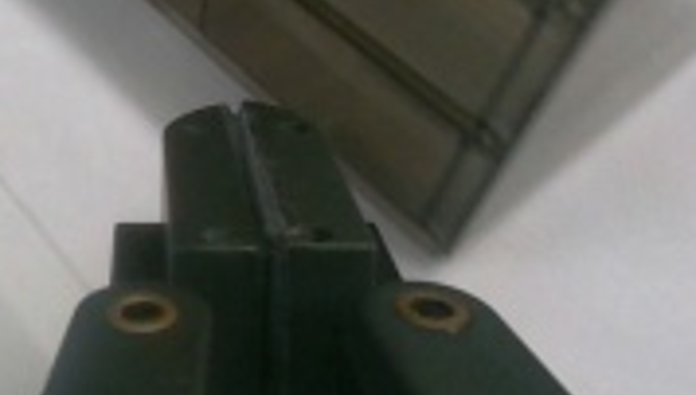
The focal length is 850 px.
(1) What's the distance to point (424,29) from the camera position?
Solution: It's 15.9 cm away.
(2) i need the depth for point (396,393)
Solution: About 6.7 cm from the camera.
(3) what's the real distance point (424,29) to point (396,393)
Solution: It comes to 10.3 cm.
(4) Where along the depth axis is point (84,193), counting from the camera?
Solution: It's roughly 17.8 cm from the lens.
